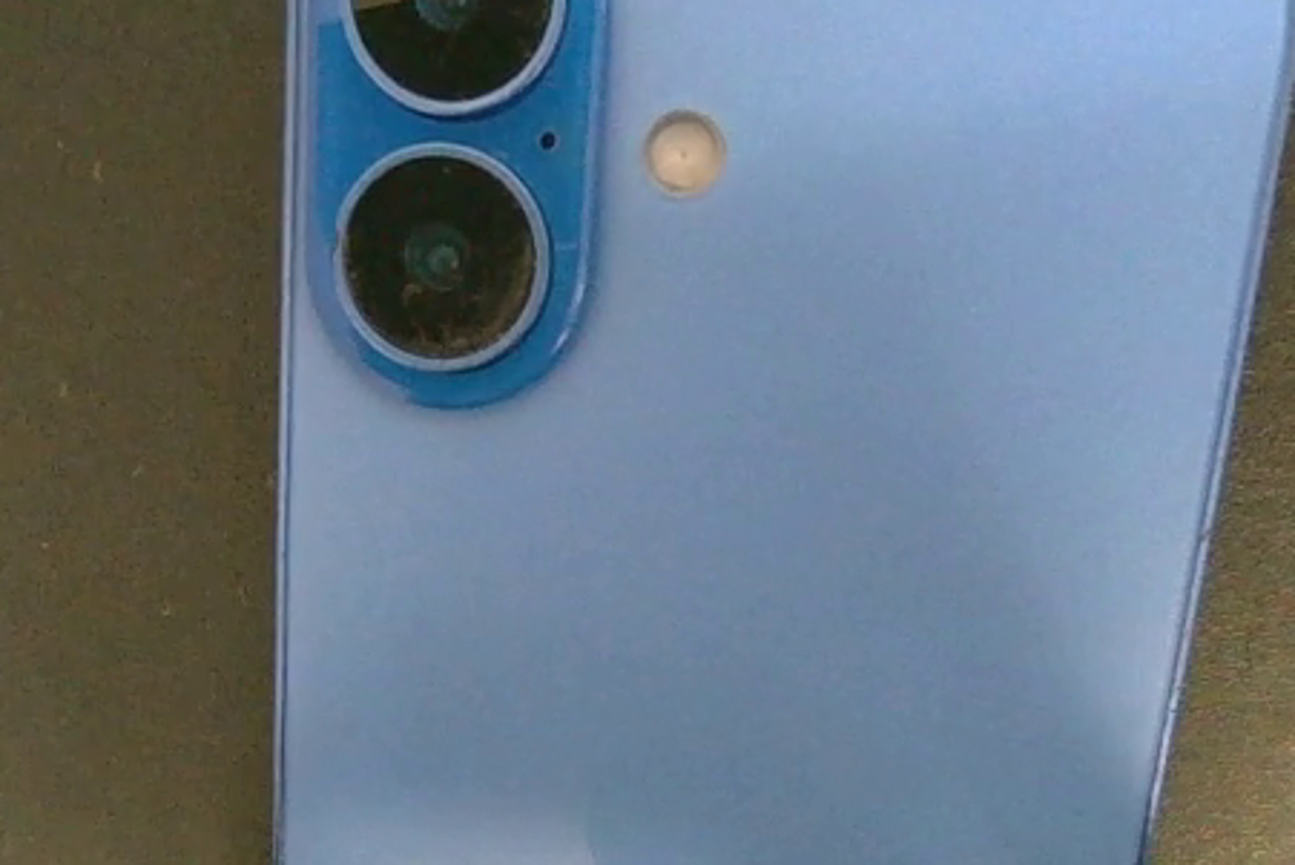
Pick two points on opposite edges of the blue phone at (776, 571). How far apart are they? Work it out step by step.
Real size ≈ 7.2 cm
Edges: (276, 568), (1201, 574)
Size in pixels = √((1201 − 276)² + (574 − 568)²) = 925 px
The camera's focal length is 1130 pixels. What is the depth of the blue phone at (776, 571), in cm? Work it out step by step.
Depth = focal length × real size ÷ size in pixels = 1130 × 7.2 ÷ 925 = 8.8 cm
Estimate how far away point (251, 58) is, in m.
0.093
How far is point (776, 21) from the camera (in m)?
0.078
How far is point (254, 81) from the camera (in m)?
0.093
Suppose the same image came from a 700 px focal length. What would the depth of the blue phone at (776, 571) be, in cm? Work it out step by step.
Depth = focal length × real size ÷ size in pixels = 700 × 7.2 ÷ 925 = 5.4 cm
